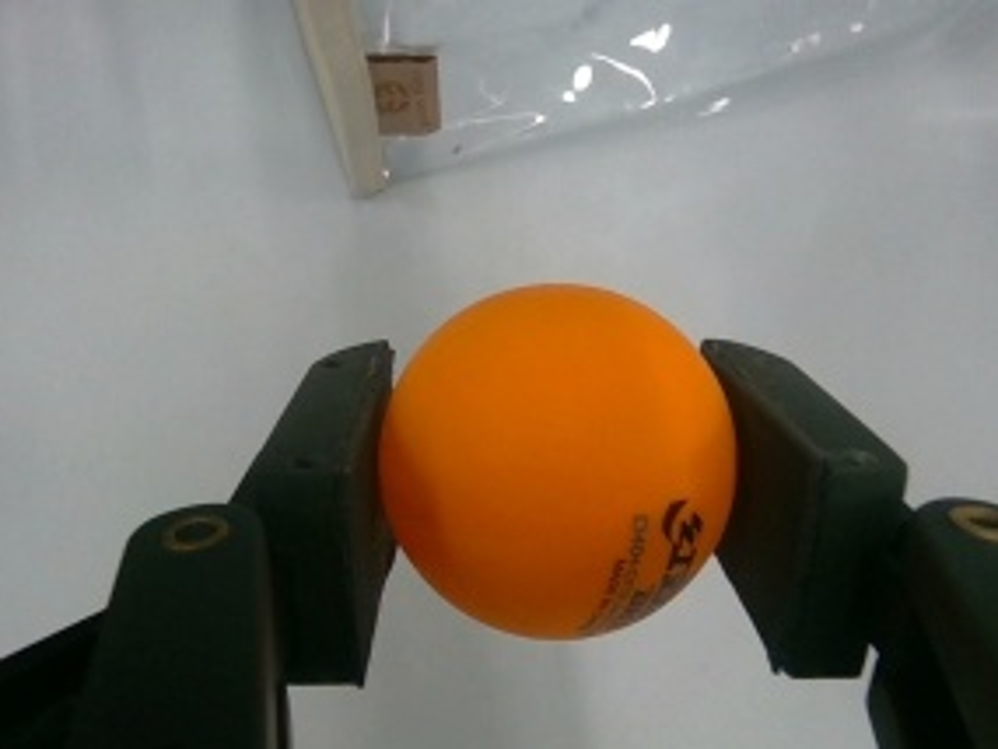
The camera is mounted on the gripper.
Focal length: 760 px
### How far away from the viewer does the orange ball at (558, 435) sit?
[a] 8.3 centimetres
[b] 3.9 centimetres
a

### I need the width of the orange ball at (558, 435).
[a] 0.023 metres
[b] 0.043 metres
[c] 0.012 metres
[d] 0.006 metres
b

